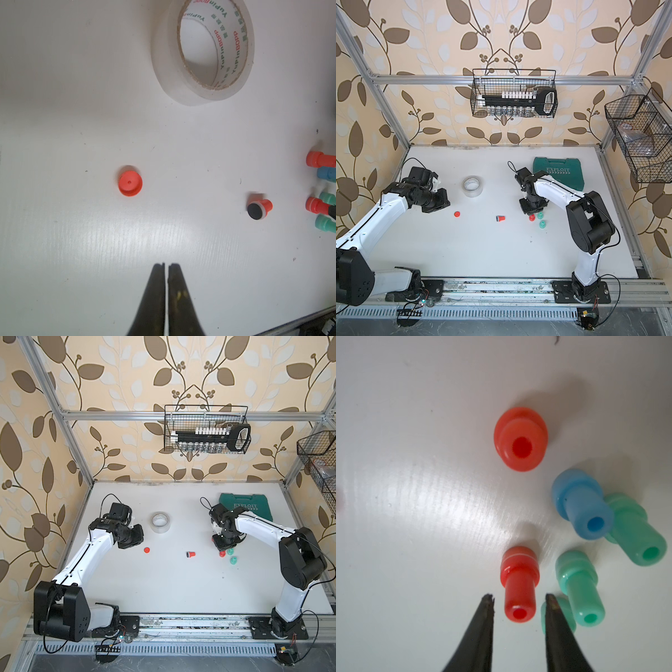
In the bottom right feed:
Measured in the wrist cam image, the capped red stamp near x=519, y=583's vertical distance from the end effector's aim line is 0.003 metres up.
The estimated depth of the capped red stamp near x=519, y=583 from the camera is 0.104 metres.
